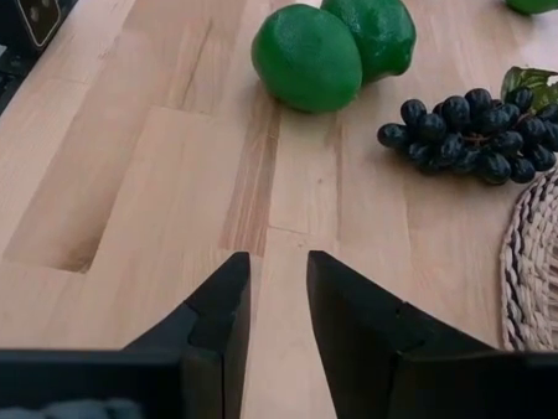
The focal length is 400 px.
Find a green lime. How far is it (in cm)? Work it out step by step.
Pixel: (304, 52)
Opposite edges: (281, 9), (331, 109)
Span in the image = sqrt((331 - 281)**2 + (109 - 9)**2) = 112 px
Physical span ~ 7.7 cm
Distance = focal length * physical span / span in the image = 400 * 7.7 / 112 = 27.5 cm
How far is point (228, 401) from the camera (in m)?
0.067
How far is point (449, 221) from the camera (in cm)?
27.1
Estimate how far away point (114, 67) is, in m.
0.299
